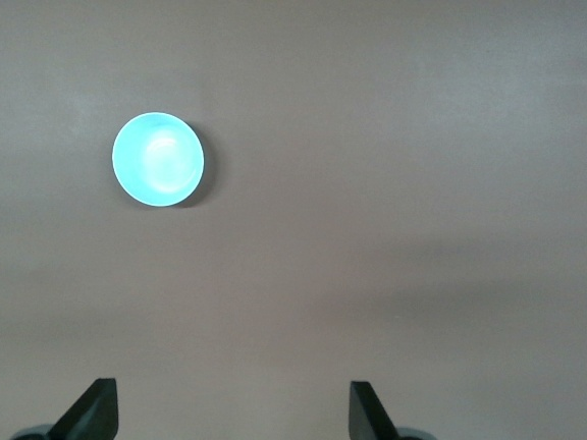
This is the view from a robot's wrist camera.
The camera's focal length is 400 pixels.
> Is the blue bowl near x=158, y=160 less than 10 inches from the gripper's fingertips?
nope
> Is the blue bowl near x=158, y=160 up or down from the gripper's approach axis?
up
